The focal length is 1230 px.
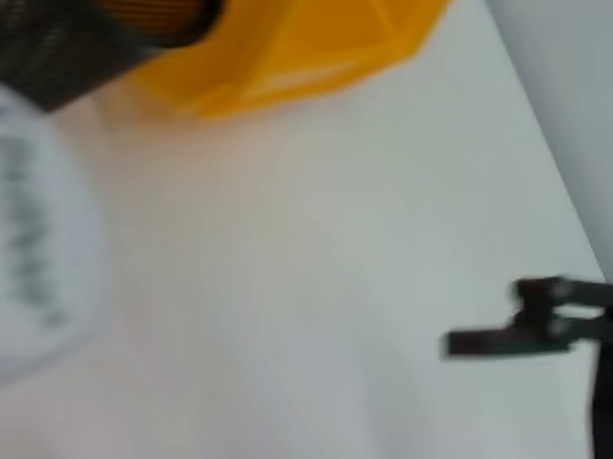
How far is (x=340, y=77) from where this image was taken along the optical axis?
1.639ft

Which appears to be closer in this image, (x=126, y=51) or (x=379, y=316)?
(x=126, y=51)

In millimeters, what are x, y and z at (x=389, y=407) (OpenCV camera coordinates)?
(35, 75, 524)

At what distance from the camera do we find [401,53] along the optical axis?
1.665 ft

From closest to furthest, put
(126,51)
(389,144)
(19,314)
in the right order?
(19,314) → (126,51) → (389,144)

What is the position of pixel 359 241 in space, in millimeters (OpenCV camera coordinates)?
(24, 5, 552)

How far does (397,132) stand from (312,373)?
179 mm

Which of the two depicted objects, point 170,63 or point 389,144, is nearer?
point 170,63

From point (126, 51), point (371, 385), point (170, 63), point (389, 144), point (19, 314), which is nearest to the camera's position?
point (19, 314)

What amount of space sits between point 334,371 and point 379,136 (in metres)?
0.15

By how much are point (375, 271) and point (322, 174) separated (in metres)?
0.05

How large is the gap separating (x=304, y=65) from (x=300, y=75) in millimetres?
10

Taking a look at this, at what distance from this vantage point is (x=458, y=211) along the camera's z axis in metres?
0.65

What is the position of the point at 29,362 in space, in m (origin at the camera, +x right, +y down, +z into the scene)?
(-0.027, 0.013, 0.123)

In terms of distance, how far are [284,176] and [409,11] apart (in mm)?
87

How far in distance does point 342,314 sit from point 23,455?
0.19 metres

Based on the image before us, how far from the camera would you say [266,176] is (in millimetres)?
507

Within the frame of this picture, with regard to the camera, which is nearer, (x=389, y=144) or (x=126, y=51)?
(x=126, y=51)

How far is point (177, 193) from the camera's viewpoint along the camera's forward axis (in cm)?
45.4

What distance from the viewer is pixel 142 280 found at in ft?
1.38

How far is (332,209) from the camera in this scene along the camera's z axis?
0.54 meters

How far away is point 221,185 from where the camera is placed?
47.9cm

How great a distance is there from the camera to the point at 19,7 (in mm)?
280
